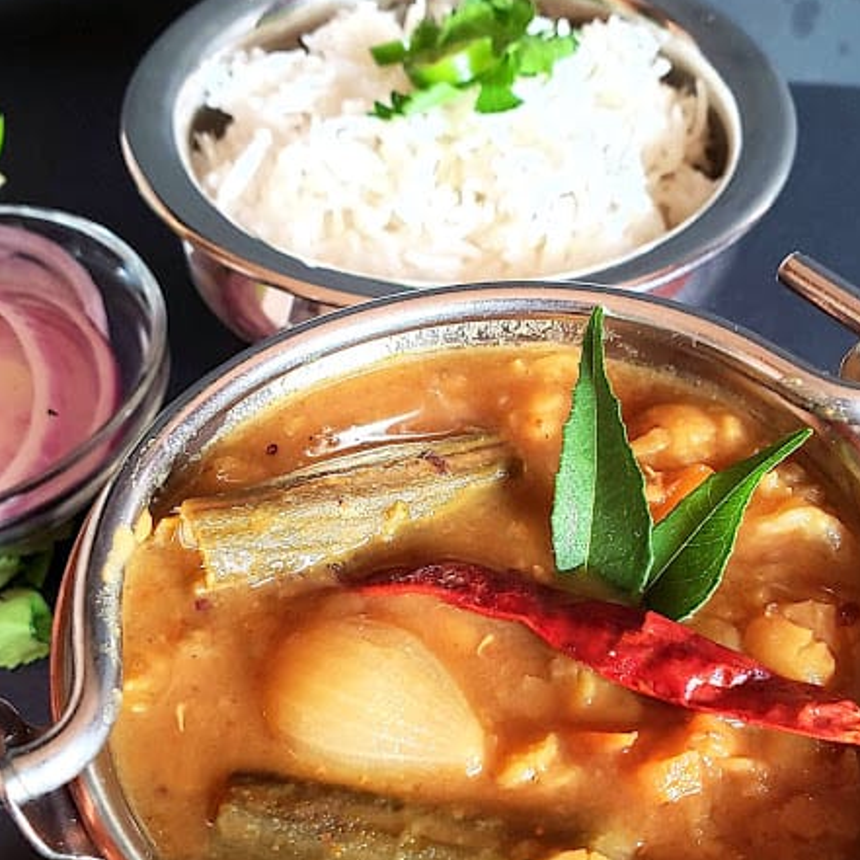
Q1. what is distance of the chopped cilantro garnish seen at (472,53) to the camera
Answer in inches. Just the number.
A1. 16.6

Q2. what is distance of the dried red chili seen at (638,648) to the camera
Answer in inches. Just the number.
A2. 10.8

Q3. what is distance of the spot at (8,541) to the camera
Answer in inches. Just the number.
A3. 15.1

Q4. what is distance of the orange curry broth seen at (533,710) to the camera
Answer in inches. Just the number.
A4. 11.0

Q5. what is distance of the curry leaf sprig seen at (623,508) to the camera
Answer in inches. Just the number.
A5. 10.9

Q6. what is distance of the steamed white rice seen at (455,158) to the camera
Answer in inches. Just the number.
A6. 17.0

